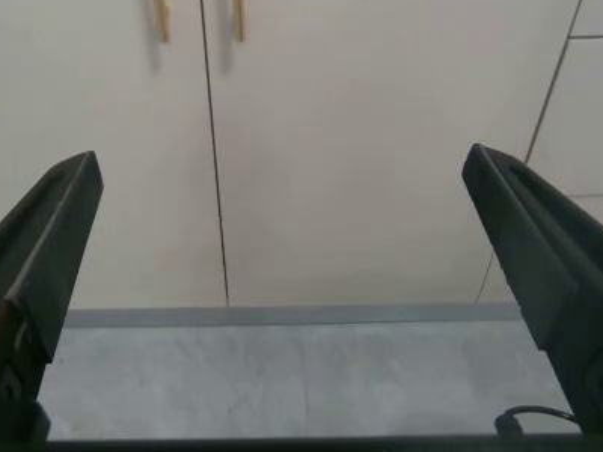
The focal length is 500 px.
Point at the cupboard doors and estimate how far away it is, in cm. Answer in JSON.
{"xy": [371, 91], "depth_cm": 54.2}
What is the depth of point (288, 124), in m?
0.566
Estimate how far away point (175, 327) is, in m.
0.833
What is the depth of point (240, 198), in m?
0.629
